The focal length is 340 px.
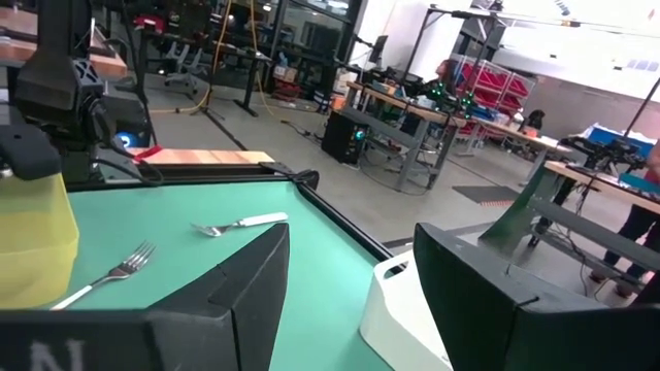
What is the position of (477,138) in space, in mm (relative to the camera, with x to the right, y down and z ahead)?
(2696, -796, 5999)

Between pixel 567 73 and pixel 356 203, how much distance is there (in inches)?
164.77

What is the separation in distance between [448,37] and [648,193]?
108.11 inches

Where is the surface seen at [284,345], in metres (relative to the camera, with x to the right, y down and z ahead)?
(-0.044, 0.164, 0.336)

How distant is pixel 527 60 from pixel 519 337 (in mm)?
6123

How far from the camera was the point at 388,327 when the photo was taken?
1.124ft

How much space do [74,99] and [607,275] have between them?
3.080 m

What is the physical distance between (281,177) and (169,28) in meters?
3.532

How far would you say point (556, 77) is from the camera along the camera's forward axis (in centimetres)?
488.0

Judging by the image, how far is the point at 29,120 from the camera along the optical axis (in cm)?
40.5

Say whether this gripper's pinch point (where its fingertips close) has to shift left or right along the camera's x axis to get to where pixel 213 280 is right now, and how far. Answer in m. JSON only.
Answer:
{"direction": "left", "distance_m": 0.033}

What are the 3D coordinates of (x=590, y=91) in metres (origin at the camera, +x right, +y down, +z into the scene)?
(3.776, -1.318, 4.763)

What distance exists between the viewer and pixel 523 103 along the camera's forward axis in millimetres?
5091

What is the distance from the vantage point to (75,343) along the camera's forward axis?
33 mm

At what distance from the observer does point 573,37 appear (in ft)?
15.390

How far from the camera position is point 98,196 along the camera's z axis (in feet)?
1.518

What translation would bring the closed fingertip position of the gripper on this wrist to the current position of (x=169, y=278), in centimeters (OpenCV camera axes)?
(-18.7, 8.8, 26.2)

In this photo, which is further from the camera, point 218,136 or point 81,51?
point 218,136

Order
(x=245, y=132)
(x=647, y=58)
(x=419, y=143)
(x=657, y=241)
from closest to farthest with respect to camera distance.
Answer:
1. (x=657, y=241)
2. (x=419, y=143)
3. (x=245, y=132)
4. (x=647, y=58)

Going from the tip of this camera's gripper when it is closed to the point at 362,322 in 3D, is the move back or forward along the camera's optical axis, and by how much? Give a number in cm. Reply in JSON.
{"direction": "forward", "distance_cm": 26.7}

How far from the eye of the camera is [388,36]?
13.686 feet

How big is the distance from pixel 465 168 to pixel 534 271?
8.619 ft

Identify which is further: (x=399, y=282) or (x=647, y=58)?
(x=647, y=58)

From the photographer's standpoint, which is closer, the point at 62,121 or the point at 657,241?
the point at 62,121

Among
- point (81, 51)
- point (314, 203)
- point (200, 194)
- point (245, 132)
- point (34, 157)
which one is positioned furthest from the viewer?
point (245, 132)

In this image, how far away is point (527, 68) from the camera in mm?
5058

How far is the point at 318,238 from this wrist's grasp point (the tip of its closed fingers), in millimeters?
437
